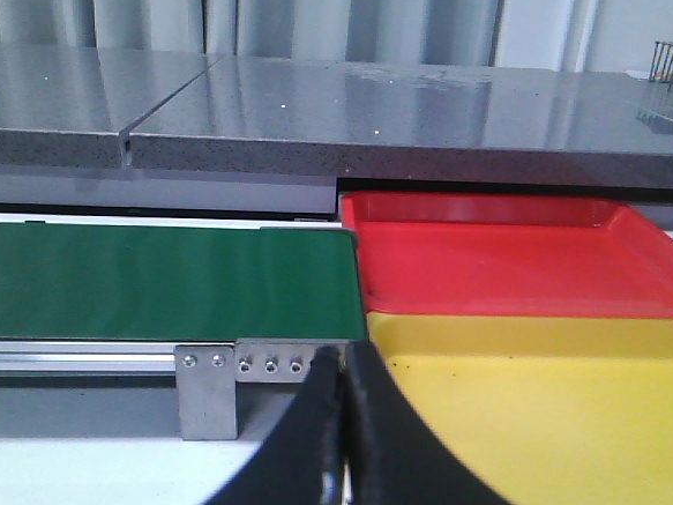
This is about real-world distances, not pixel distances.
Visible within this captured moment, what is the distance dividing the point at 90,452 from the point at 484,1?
42.81 inches

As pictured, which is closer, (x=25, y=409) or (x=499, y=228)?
(x=25, y=409)

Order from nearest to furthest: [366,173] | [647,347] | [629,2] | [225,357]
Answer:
1. [225,357]
2. [647,347]
3. [366,173]
4. [629,2]

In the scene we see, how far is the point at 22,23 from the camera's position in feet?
3.720

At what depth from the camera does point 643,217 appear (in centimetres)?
60.0

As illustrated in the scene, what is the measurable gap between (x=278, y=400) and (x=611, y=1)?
43.06 inches

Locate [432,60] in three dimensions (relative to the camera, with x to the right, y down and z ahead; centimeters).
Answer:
(20.1, -40.2, 118.2)

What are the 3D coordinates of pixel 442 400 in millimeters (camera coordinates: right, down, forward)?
(71, 99, 385)

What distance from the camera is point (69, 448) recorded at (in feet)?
1.125

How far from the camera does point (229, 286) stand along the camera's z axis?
377mm

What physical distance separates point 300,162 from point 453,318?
10.28 inches

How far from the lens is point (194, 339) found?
1.066 feet

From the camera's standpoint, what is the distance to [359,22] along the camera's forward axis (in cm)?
113.9

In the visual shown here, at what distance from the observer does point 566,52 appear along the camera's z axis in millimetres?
1144

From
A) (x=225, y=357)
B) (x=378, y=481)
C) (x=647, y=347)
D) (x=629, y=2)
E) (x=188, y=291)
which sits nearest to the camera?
(x=378, y=481)

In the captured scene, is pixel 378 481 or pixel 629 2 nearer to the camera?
pixel 378 481

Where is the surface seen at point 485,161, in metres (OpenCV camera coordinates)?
(0.159, -0.097, 0.602)

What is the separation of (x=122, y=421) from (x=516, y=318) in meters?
0.279

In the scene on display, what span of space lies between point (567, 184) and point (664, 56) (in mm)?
626

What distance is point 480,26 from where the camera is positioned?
1.144 meters

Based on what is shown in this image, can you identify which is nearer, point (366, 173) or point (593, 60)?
point (366, 173)

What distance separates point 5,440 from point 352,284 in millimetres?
230

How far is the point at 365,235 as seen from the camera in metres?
0.614
